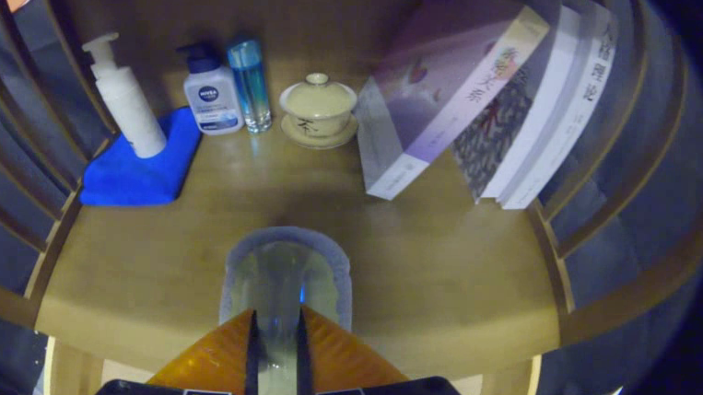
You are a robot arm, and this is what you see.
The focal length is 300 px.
Operator: At what distance from the camera does the white pump bottle at pixel <127, 98> appear? No need to be exact.
Robot: 227 mm
Operator: Which is farther from the spot the photo was taken from, the point at <413, 109> or the lidded cup at pixel <318, 109>?
Robot: the lidded cup at pixel <318, 109>
Operator: how far is it the blue cloth at pixel <139, 167> to the white pump bottle at pixel <127, 98>
No need to be exact.
Robot: 90 mm
Operator: Along the viewing direction, how far away is the wooden counter at pixel <434, 273>? No need to be exact.
Robot: 236 mm
Operator: how far away is the blue cloth at pixel <139, 167> from the camera in this shot
No need to be exact.
Robot: 258 mm
Operator: Looking at this photo, what's the depth of the point at <189, 302>? No need to be exact.
Robot: 197 mm
Operator: The point at <419, 232> is how far from the camera? No need to be exact.
Robot: 259 mm
